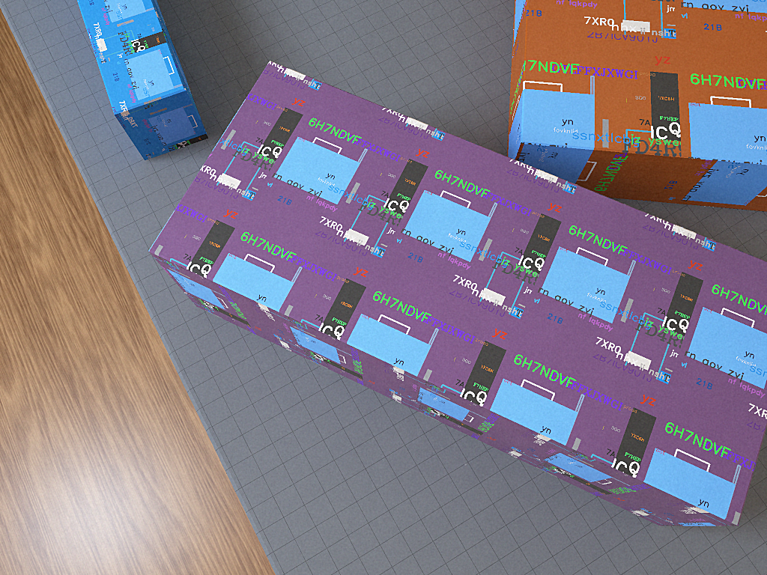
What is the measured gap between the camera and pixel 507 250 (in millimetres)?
284

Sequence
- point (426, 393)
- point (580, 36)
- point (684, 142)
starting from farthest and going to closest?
point (580, 36), point (684, 142), point (426, 393)

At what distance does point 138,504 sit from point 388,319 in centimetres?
86.1

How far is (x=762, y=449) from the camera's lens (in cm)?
33.2

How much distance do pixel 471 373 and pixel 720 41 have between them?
9.05 inches

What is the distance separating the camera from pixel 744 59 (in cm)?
34.9

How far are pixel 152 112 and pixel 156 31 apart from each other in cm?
4.5

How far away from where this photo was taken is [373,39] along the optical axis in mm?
414

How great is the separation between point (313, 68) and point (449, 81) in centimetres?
8.2

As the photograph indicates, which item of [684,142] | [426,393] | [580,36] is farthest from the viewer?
[580,36]

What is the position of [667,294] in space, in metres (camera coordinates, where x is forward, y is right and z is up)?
(0.277, 0.115, -0.003)

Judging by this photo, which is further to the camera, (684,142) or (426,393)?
(684,142)

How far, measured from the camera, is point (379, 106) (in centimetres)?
30.8

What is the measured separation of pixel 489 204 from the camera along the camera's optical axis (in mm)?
291

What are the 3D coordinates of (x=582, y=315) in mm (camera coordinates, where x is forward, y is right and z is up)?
(274, 80, -11)

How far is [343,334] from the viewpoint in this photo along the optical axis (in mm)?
272

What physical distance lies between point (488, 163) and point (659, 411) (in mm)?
124

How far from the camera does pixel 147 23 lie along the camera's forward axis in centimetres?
36.1

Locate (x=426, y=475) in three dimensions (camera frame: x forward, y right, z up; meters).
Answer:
(0.329, 0.021, -0.091)

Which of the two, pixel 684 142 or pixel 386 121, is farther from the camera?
pixel 684 142

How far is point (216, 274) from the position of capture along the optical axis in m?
0.28

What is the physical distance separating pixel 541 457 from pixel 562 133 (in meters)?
0.16
